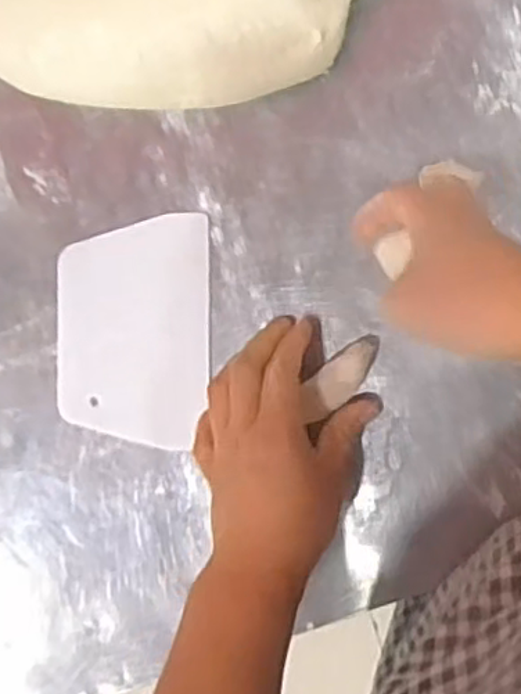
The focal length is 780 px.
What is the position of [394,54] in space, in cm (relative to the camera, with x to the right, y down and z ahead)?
(8.6, -19.0, 48.0)

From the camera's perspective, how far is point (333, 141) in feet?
1.632

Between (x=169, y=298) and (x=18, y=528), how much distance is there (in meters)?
0.183

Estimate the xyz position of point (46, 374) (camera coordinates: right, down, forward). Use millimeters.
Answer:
(-135, 14, 555)

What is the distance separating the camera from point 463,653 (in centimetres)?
30.3

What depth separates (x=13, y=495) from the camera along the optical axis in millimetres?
573

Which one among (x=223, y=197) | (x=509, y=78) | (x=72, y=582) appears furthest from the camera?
(x=72, y=582)

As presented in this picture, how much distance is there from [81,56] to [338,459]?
29.5cm

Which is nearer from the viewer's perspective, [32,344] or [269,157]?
[269,157]

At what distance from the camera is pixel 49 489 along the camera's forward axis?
56.6 centimetres

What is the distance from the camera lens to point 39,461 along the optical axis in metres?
0.566

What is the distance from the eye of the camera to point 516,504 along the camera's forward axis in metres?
0.483

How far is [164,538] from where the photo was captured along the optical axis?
21.42 inches

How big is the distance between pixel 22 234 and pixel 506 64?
0.339m

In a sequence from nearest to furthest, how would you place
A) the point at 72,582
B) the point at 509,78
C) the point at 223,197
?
the point at 509,78 → the point at 223,197 → the point at 72,582

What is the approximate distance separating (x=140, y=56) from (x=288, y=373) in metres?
0.215

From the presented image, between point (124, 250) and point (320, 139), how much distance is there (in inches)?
5.82

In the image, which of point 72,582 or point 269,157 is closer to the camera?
point 269,157

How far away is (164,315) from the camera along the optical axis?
1.741 ft

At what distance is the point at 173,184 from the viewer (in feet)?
1.711

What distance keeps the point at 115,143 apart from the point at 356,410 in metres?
0.235

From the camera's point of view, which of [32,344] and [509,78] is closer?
[509,78]

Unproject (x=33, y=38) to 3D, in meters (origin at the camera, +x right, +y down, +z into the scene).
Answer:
(-0.141, -0.197, 0.504)
